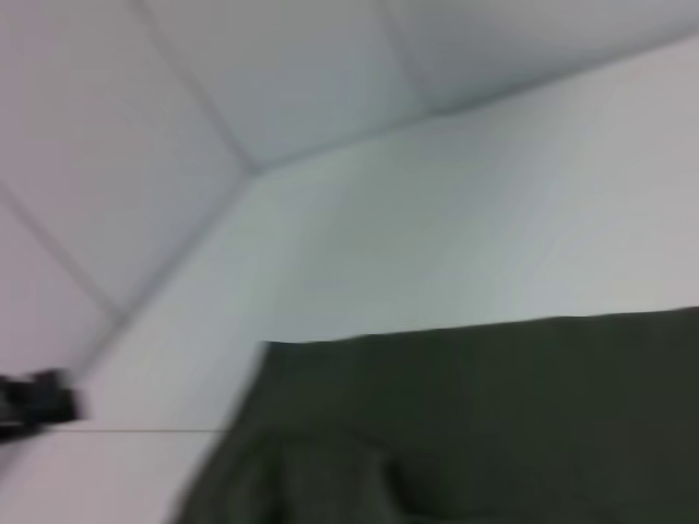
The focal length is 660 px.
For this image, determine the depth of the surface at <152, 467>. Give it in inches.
About 28.5 in
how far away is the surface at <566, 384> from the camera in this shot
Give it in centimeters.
About 48.0 cm
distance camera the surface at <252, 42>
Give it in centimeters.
About 111.9 cm
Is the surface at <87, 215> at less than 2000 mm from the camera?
Yep
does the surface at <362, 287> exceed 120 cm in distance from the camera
Nope
